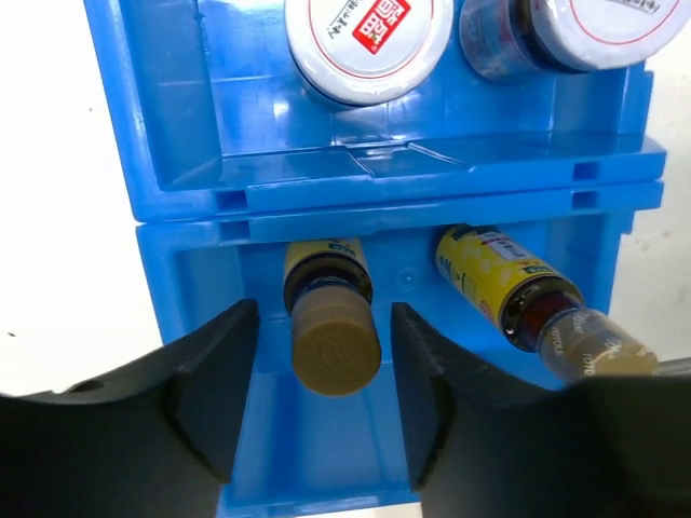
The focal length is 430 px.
Is it the case that the spot at pixel (570,308) is closer to the camera than the spot at pixel (492,87)?
yes
Order the spot at pixel (228,120) and the spot at pixel (619,77) by distance to the camera: which is closest? Reply in plain English.
The spot at pixel (619,77), by the look of it.
Given 30 centimetres, is the spot at pixel (248,484) nearer the camera than that?
yes
Checking: how far is the spot at pixel (125,449) from my camera right now? Reply in plain English.
The camera is 6.7 centimetres from the spot at pixel (125,449).
depth from camera for the spot at pixel (310,100)
Reply in plain English.
The camera is 24.7 centimetres from the spot at pixel (310,100).
What is the distance between the spot at pixel (492,87) and the spot at pixel (619,77), measured point to point? Reply in plain English.
Just about 6.5 centimetres.
